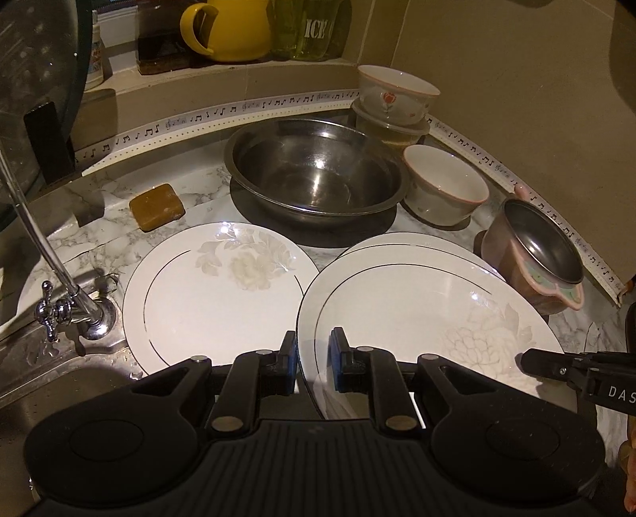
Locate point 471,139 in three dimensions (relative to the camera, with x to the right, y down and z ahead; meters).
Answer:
(0.222, -0.178, 0.358)

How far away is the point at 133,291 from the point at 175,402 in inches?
6.66

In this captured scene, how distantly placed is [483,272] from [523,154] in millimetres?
236

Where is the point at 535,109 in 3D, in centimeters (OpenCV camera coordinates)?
(27.6, -19.5, 25.9)

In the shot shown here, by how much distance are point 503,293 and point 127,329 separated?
27.6 centimetres

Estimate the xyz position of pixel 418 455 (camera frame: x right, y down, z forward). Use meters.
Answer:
(0.020, 0.038, 0.047)

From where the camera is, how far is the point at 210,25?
223mm

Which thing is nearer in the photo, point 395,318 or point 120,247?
point 395,318

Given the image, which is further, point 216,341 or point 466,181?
point 466,181

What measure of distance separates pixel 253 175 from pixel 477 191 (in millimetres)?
261

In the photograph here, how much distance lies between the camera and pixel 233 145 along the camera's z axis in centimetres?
27.4

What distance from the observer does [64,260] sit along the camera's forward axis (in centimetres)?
21.4

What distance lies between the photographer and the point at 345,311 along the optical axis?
0.565ft

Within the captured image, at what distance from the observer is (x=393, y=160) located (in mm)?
306

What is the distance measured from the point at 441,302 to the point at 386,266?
49mm

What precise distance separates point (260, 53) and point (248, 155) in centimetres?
12.9

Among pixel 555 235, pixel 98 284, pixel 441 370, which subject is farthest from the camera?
pixel 555 235

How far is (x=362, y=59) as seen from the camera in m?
0.355

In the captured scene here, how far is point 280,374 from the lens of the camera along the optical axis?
0.322 feet

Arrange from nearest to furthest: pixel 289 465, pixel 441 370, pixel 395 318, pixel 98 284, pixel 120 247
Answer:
pixel 289 465 → pixel 441 370 → pixel 395 318 → pixel 98 284 → pixel 120 247

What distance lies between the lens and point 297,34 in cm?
28.0

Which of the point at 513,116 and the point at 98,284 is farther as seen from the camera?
the point at 513,116

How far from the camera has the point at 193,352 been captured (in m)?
0.190
